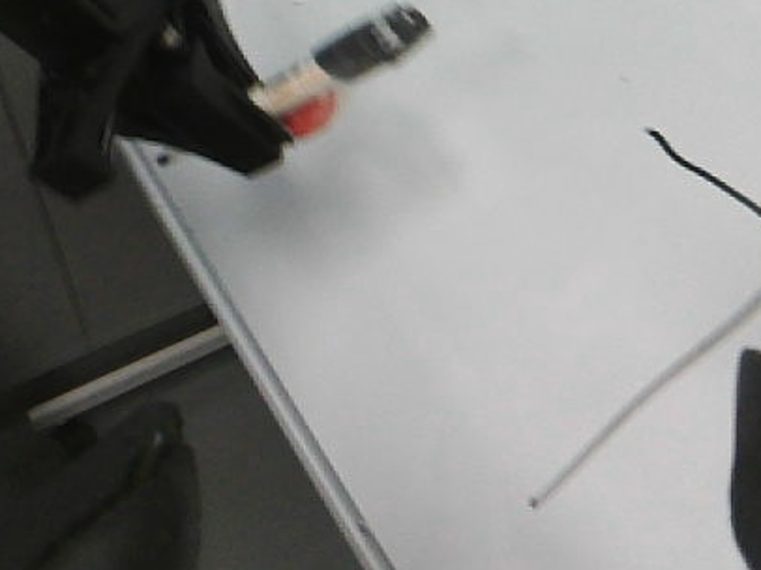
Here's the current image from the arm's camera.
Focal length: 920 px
Would you say the marker located at (300, 98) is left or right of the gripper? Answer: left
The marker located at (300, 98): still ahead of the fingertips after they advance 0.5 m in the direction they face? (yes/no) Answer: no
